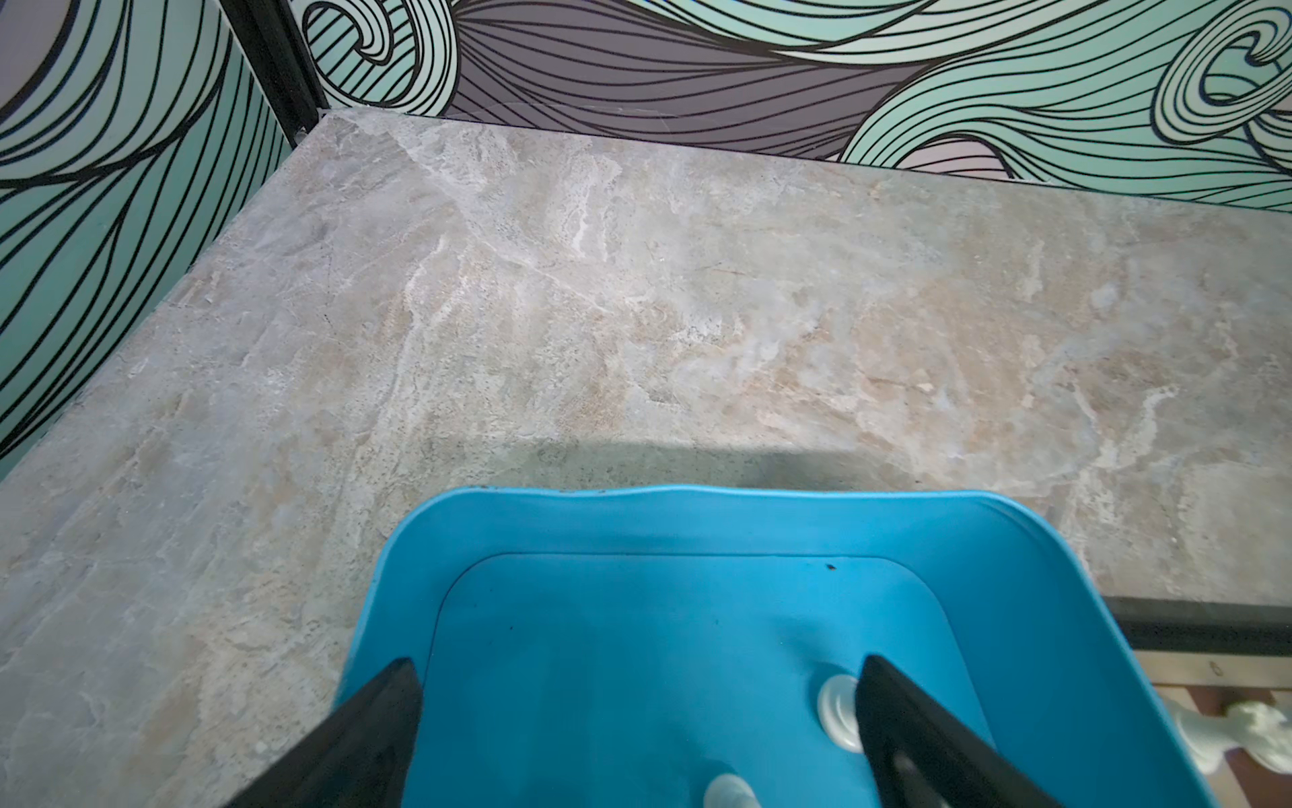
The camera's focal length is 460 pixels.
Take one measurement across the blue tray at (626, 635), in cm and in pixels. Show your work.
True size ≈ 18.1 cm
Edge pixels: (352, 647), (1126, 647)
Apparent size = 1126 − 352 = 774 px
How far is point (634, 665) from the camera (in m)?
0.15
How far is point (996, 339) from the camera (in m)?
0.26
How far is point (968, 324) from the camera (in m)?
0.27
